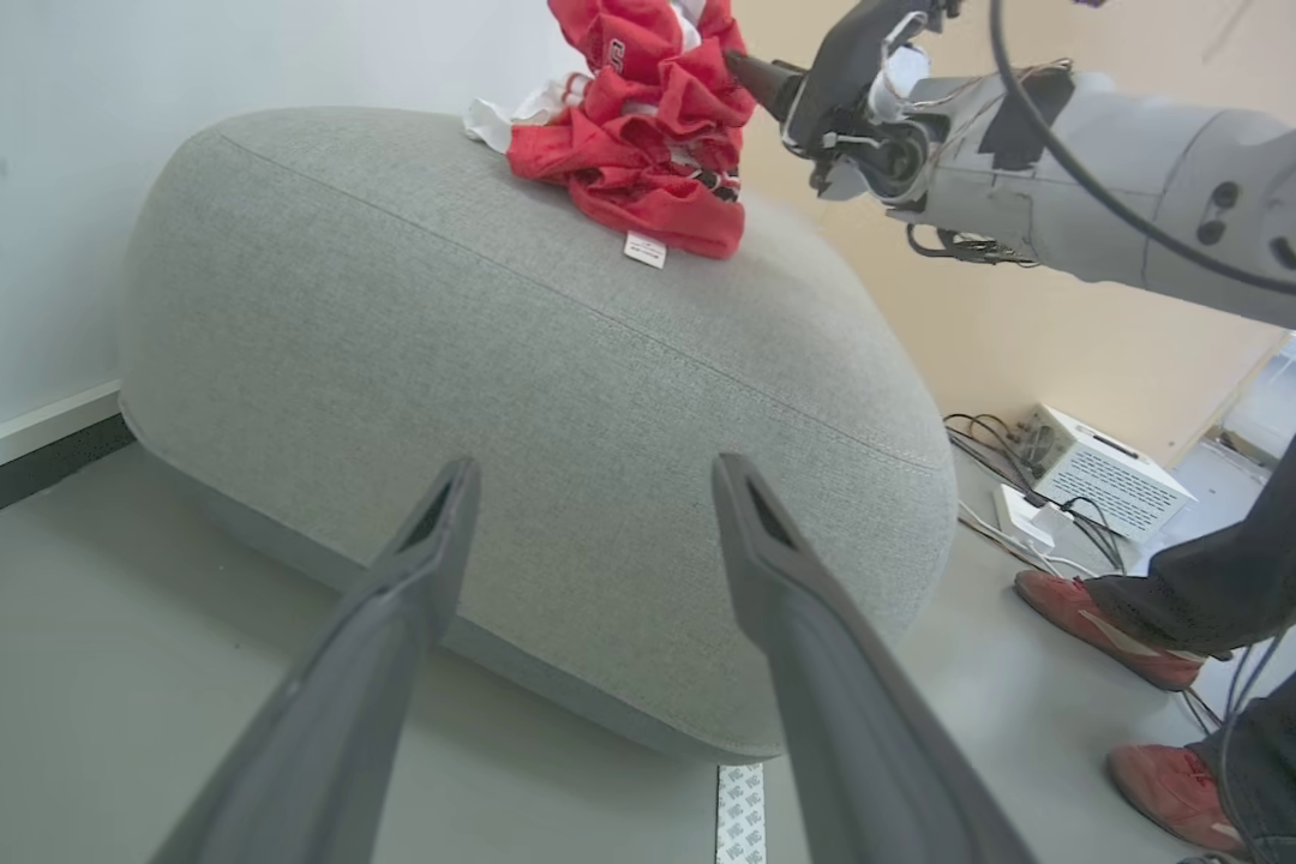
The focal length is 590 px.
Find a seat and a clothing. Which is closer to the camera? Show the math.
Seat: pixel (540, 361), depth ~ 31.4 cm
Clothing: pixel (648, 132), depth ~ 35.8 cm
Comparison: 31.4 < 35.8
Closer: seat
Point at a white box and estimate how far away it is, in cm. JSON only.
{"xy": [1105, 461], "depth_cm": 119.8}
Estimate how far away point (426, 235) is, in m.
0.322
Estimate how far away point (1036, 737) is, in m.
0.648
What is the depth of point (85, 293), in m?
0.415
